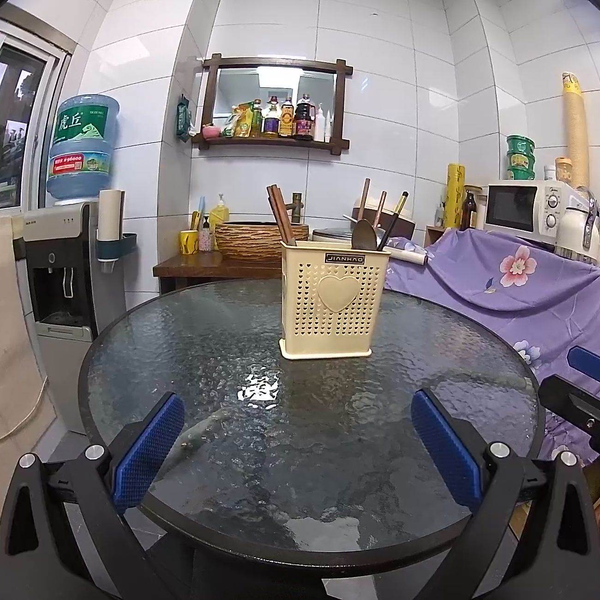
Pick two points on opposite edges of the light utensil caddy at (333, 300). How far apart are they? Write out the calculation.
Real size ≈ 13.5 cm
Opposite edges: (282, 299), (379, 302)
Size in the image = √((379 − 282)² + (302 − 299)²) = 97 px
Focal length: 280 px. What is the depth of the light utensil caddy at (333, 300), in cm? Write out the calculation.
Distance from the camera = focal length × real size / size in the image = 280 × 13.5 / 97 = 39.0 cm
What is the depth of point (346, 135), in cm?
125.2
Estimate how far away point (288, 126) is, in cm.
114.1
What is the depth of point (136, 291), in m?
1.027
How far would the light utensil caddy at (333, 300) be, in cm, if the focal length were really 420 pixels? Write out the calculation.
Distance from the camera = focal length × real size / size in the image = 420 × 13.5 / 97 = 58.5 cm
